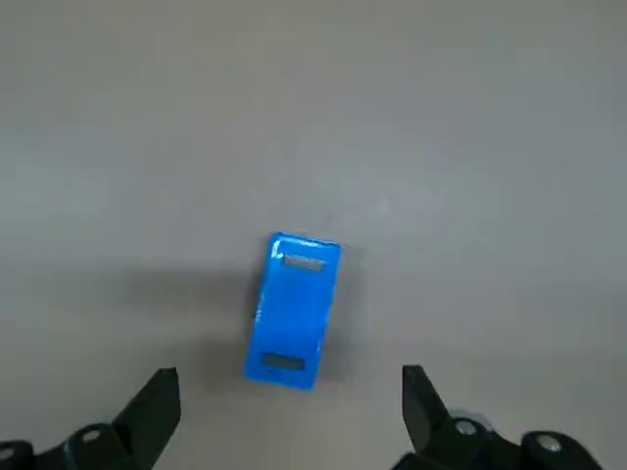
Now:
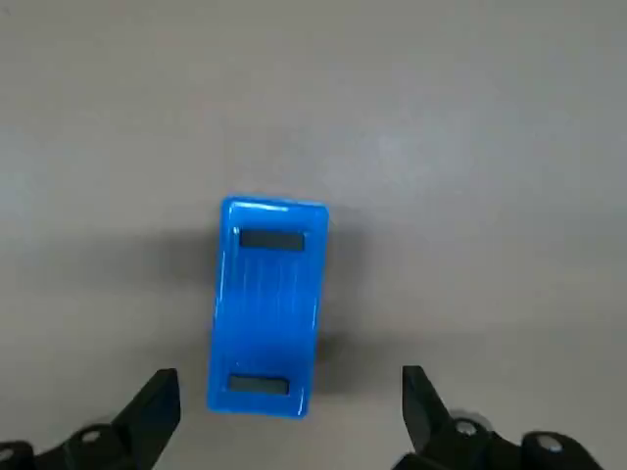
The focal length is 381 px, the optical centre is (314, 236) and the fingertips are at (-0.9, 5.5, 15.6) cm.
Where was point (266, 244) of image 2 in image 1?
[297, 267]
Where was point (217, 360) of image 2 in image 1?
[256, 343]
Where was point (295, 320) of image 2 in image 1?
[312, 320]
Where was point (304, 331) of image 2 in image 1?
[318, 328]
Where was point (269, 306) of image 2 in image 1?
[296, 309]
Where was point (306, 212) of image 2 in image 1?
[327, 248]
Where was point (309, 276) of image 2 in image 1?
[324, 292]
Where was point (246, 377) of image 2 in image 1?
[274, 356]
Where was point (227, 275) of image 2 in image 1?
[271, 286]
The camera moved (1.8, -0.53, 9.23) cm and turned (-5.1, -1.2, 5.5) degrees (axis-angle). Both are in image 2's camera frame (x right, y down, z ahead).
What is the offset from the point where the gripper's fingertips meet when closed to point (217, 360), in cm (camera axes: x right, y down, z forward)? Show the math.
Same point in image 1: (256, 343)
Lens distortion: small
Without the rotation = (256, 343) rotated by (5.1, 1.2, -5.5) degrees = (274, 312)
Disparity in x = 274 - 217 = 57 px
Pixels from centre = 274 - 314 = -40 px
Depth = (focal length * move right - pixels from centre * move ahead) / disparity = (381 * 1.8 - (-40) * 9.23) / 57 = (685.8 - (-369.2)) / 57 = 1055 / 57 = 18.5 cm
Right of the camera = (x - centre x) * depth / focal length = (217 - 314) * 18.5 / 381 = -4.7 cm
Down from the camera = (y - centre y) * depth / focal length = (360 - 236) * 18.5 / 381 = 6.0 cm
Offset = (right, down, depth) - fingertips = (-4.7, 6.0, 18.5) - (-0.9, 5.5, 15.6) = (-3.8, 0.5, 2.9) cm
Would closing now pinch that exact spot? no
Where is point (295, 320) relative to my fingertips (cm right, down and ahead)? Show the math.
Same point in image 1: (312, 320)
Lens distortion: small
Without the rotation = (312, 320) rotated by (5.1, 1.2, -5.5) degrees = (326, 285)
Disparity in y = 285 - 320 = -35 px
Pixels from centre = 285 - 236 = 49 px
Depth = (focal length * move down - pixels from centre * move ahead) / disparity = (381 * (-0.53) - 49 * 9.23) / (-35) = (-201.93 - 452.27) / (-35) = -654.2 / (-35) = 18.7 cm
Right of the camera = (x - centre x) * depth / focal length = (295 - 314) * 18.7 / 381 = -0.9 cm
Down from the camera = (y - centre y) * depth / focal length = (320 - 236) * 18.7 / 381 = 4.1 cm
Offset = (right, down, depth) - fingertips = (-0.9, 4.1, 18.7) - (-0.9, 5.5, 15.6) = (0.0, -1.4, 3.1) cm
Would closing now pinch that exact spot? no
